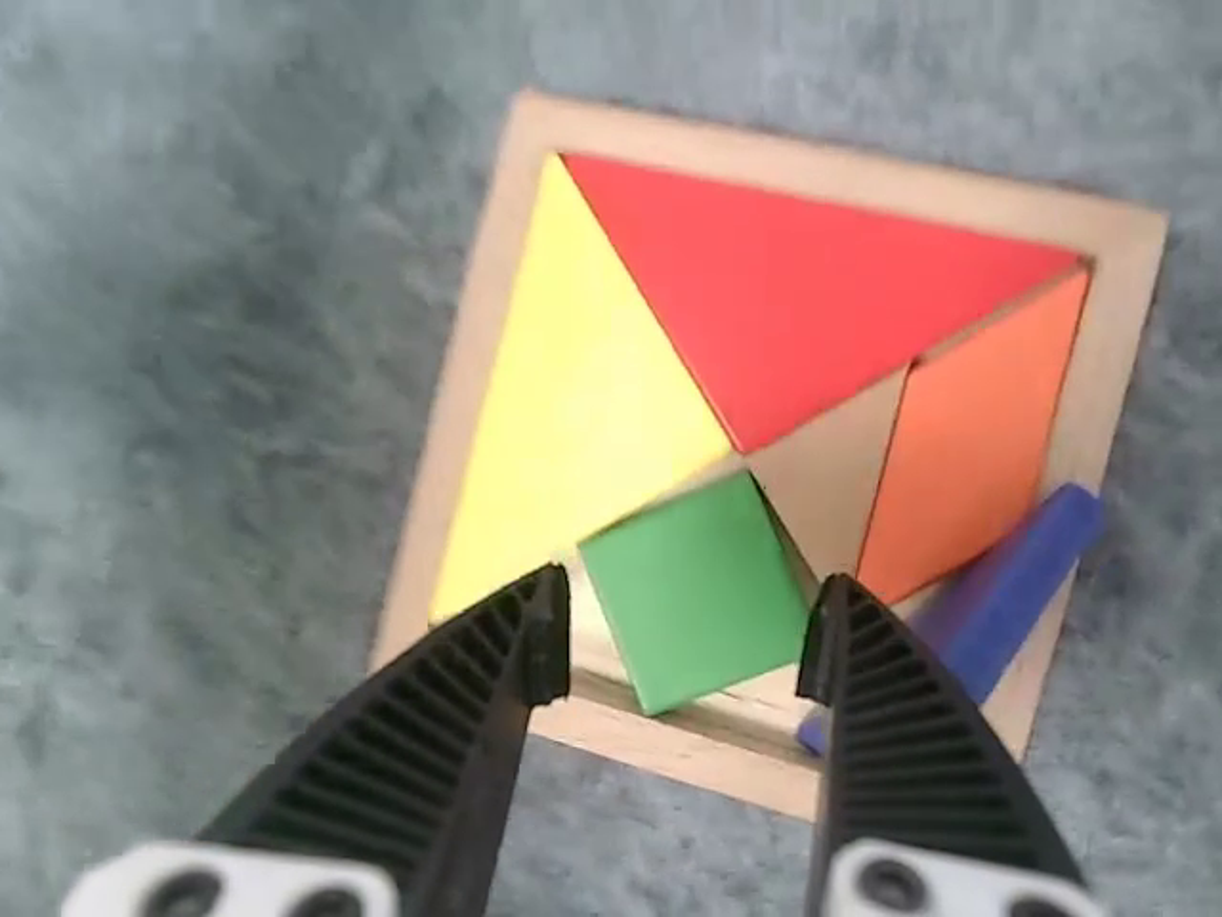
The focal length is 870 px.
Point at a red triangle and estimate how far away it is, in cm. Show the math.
Location: (783, 287)
Opposite edges: (776, 438), (820, 201)
Size in the image = √((820 − 776)² + (438 − 201)²) = 241 px
Actual size ≈ 4.6 cm
Distance from the camera = focal length × actual size / size in the image = 870 × 4.6 / 241 = 16.6 cm
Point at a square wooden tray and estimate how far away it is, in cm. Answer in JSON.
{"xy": [821, 180], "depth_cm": 16.4}
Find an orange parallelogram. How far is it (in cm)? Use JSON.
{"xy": [965, 449], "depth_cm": 15.9}
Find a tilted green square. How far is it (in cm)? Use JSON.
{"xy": [692, 589], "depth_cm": 16.7}
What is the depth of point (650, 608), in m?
0.169
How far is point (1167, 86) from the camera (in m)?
0.154
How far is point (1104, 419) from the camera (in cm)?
15.6
